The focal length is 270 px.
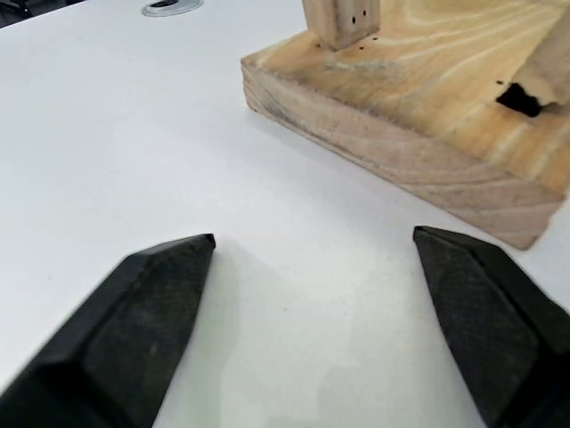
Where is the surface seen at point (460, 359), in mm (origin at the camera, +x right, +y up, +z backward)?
(44, -36, -74)

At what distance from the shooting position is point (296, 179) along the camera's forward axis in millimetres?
128

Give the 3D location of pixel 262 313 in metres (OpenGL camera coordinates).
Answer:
(-0.013, -0.029, -0.091)

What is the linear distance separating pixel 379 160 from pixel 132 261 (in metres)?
0.099

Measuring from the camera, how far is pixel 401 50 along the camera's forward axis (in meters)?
0.134

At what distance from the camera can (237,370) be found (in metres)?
0.082

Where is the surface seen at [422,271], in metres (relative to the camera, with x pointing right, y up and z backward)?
(0.044, -0.015, -0.097)

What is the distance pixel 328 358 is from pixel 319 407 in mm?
13

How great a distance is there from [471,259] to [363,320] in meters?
0.038

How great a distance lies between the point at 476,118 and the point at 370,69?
5.4 cm

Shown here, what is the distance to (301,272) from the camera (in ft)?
0.325

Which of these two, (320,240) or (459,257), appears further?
(320,240)

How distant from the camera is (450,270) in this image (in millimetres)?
73

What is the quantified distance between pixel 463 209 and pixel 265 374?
0.091 m

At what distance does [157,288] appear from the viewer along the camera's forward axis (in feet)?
0.220

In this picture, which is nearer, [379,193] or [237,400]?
[237,400]

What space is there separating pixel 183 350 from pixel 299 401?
0.125 feet

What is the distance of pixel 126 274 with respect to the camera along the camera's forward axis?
6.3 cm

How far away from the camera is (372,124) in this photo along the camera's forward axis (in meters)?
0.108

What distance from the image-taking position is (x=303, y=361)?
0.082 meters
